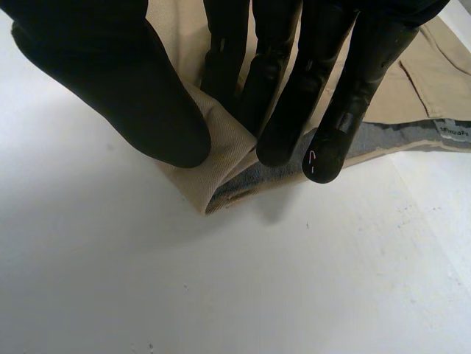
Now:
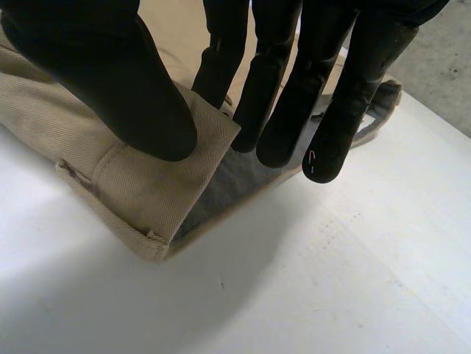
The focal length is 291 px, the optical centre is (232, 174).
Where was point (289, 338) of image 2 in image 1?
[351, 286]
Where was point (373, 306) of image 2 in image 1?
[428, 290]
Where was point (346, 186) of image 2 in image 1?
[434, 178]
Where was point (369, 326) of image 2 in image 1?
[420, 304]
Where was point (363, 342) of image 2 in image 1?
[411, 314]
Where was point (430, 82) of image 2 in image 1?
out of view
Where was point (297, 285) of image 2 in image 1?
[367, 249]
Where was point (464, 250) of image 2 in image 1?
out of view
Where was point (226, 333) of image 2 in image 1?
[303, 263]
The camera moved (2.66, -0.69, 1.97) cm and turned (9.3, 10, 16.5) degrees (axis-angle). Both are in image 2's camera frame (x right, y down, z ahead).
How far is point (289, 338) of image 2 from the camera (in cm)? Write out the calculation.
In image 1: (351, 286)
Lens distortion: small
With the camera's turn undone = (351, 286) rotated by (-9.3, -10, -16.5) degrees = (335, 302)
Shift in x = 335 − 289 = 46 px
Pixels from centre = 335 − 232 = 103 px
Depth = (focal length × move right − pixels from centre × move ahead) ÷ shift = (291 × 2.66 − 103 × 1.97) ÷ 46 = (774.06 − 202.91) ÷ 46 = 571.15 ÷ 46 = 12.4 cm
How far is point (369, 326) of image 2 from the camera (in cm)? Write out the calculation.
In image 1: (420, 304)
Lens distortion: small
With the camera's turn undone = (420, 304) rotated by (-9.3, -10, -16.5) degrees = (399, 296)
Shift in x = 399 − 369 = 30 px
Pixels from centre = 399 − 232 = 167 px
Depth = (focal length × move right − pixels from centre × move ahead) ÷ shift = (291 × 2.66 − 167 × 1.97) ÷ 30 = (774.06 − 328.99) ÷ 30 = 445.07 ÷ 30 = 14.8 cm
